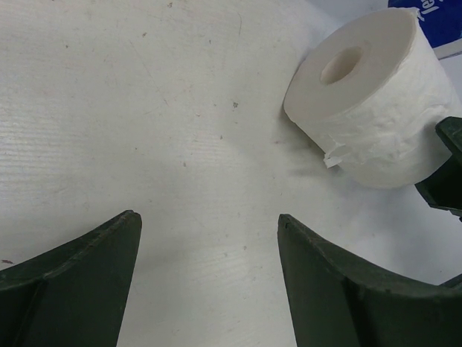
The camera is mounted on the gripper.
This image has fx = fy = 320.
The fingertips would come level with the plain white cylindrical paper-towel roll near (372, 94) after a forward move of 0.099 m.
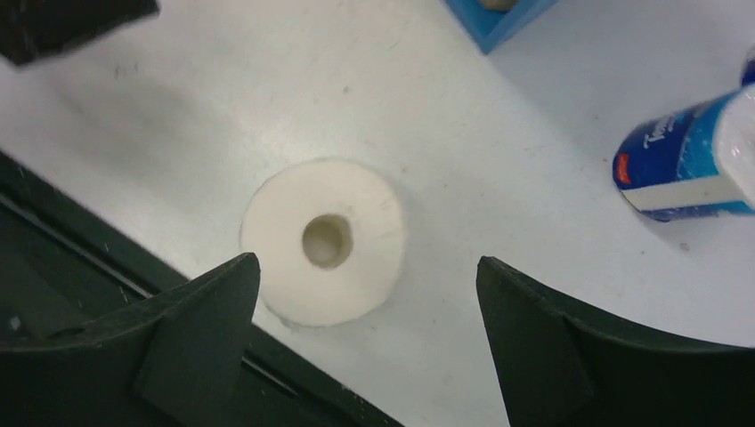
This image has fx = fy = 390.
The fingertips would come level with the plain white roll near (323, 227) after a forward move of 0.081 m.
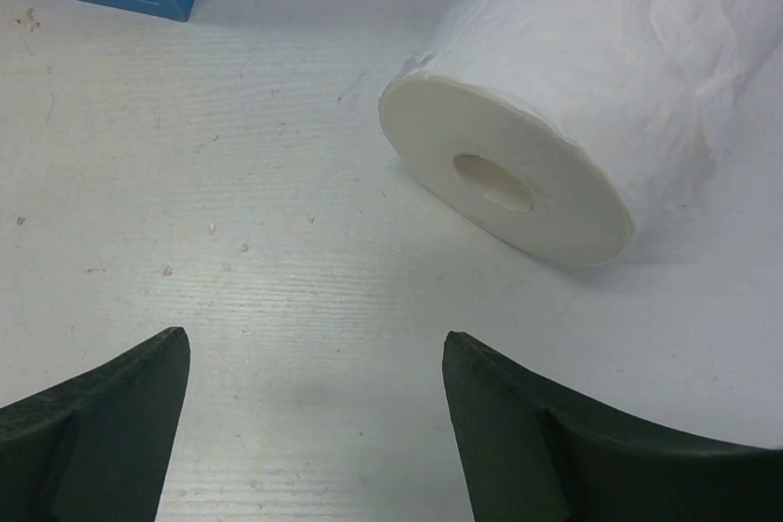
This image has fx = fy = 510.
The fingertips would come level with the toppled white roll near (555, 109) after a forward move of 0.050 m.
